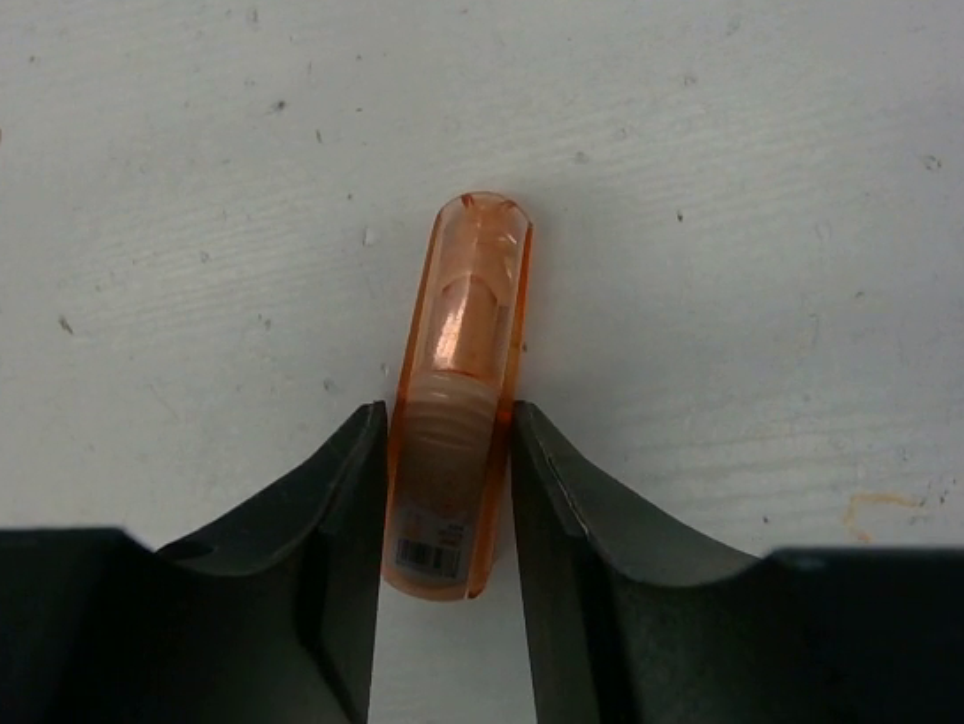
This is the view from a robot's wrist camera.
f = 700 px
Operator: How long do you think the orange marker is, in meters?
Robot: About 0.081 meters
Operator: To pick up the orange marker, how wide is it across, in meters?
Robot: About 0.023 meters
